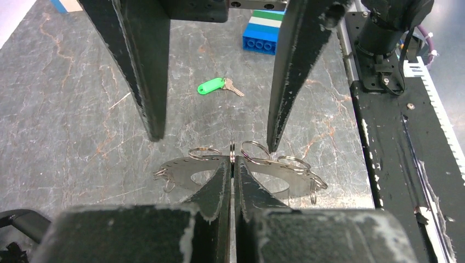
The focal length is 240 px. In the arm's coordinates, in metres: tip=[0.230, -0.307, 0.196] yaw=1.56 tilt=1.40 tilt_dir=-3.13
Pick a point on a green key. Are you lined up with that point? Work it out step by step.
Green key: at (214, 84)
Where the gripper would land if it went straight down: (249, 215)
Error right in the picture ≈ -0.053 m
Error up in the picture ≈ 0.217 m
Picture right, in the arm's axes = (cos(yaw), sin(yaw)) = (cos(1.56), sin(1.56)) = (0.011, 1.000)
Picture up, in the arm's axes = (-sin(yaw), cos(yaw)) = (-1.000, 0.011)
Move = error right × picture right + error up × picture up = -0.053 × (0.011, 1.000) + 0.217 × (-1.000, 0.011) = (-0.218, -0.051) m
Goal = tip + move = (0.230, -0.307) + (-0.218, -0.051) = (0.012, -0.358) m
Length of the move = √((-0.218)² + (-0.051)²) = 0.224 m
Lined up (within 0.02 m)? 0.224 ≥ 0.02, so no
